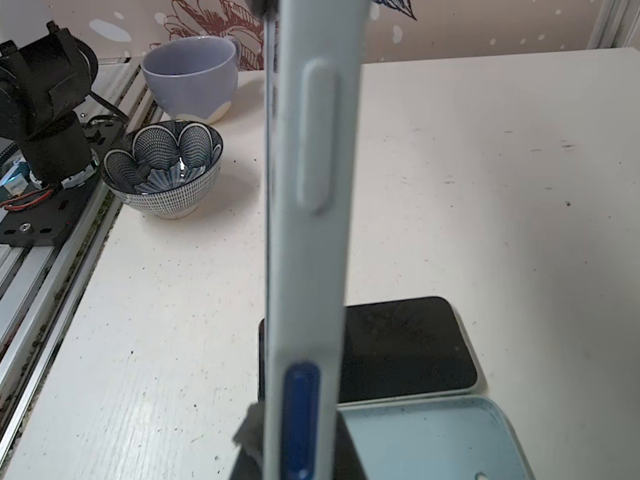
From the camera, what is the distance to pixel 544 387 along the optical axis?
30.3 centimetres

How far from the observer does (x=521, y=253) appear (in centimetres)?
38.0

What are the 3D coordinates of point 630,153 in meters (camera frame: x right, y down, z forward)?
(0.336, -0.091, 0.473)

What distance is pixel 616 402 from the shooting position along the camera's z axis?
29.7 cm

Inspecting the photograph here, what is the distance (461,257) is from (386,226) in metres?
0.070

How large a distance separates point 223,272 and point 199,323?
4.9 cm

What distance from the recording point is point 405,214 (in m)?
0.416

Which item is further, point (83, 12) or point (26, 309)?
point (83, 12)

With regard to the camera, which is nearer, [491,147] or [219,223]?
[219,223]

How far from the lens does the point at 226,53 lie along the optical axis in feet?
1.702

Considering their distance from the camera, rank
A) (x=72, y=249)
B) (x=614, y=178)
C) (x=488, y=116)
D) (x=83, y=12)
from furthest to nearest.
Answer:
(x=83, y=12)
(x=488, y=116)
(x=614, y=178)
(x=72, y=249)

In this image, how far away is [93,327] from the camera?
33.8 centimetres

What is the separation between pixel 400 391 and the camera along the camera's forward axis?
0.293m

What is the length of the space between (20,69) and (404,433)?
0.402 metres

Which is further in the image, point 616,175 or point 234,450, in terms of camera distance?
point 616,175

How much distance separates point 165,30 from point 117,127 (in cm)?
24.1

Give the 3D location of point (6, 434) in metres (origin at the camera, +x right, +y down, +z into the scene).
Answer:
(-0.215, 0.123, 0.295)

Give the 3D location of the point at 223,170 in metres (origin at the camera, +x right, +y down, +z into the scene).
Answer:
(-0.109, -0.074, 0.466)

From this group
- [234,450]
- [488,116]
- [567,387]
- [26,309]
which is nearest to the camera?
[234,450]

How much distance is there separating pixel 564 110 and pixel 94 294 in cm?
56.3

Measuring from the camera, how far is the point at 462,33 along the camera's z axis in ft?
2.254

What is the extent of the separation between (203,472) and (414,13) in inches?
25.78

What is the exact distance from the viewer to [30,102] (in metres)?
0.354
